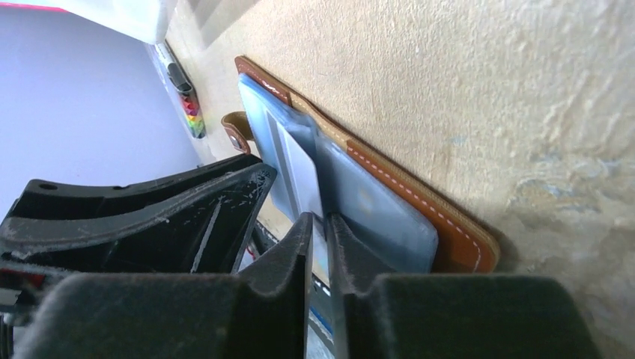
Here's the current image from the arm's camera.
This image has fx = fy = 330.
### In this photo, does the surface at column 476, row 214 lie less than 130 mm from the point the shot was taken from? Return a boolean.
True

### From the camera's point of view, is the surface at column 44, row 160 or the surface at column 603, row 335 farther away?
The surface at column 44, row 160

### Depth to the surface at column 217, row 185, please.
Approx. 172 mm

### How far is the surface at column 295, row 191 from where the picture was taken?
Approx. 167 mm

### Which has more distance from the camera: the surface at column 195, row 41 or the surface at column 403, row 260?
The surface at column 195, row 41

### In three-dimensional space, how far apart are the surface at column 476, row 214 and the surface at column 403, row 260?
Approx. 33 mm

